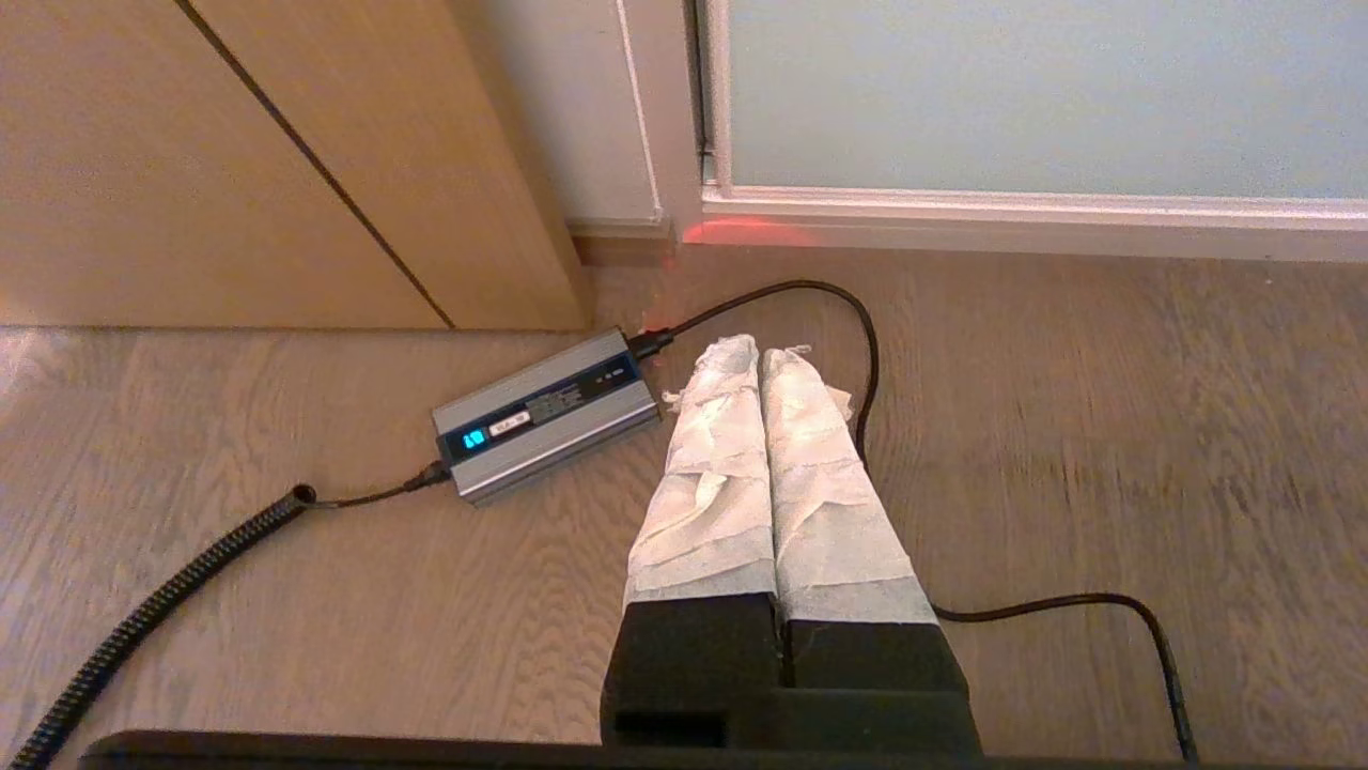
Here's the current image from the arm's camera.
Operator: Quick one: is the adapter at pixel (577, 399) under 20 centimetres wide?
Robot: Yes.
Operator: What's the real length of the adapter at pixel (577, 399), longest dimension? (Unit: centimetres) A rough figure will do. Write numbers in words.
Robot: Twenty-three centimetres.
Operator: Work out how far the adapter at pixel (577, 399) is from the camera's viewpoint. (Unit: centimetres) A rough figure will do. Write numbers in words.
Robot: Seventy-five centimetres.
